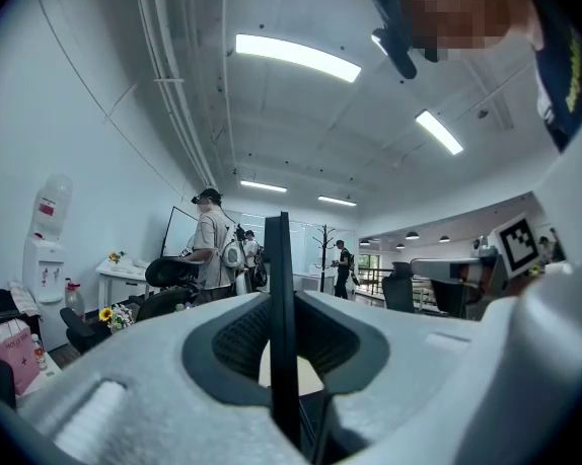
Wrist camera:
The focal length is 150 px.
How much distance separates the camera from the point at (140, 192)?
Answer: About 1.58 m.
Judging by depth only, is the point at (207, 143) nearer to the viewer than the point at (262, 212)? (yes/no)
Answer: Yes.
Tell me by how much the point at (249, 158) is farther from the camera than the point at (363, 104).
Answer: About 1.81 m.
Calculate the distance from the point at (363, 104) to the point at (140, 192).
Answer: About 3.90 m.
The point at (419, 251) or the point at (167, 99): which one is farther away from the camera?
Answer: The point at (419, 251).
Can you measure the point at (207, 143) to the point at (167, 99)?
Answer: About 2.07 m.
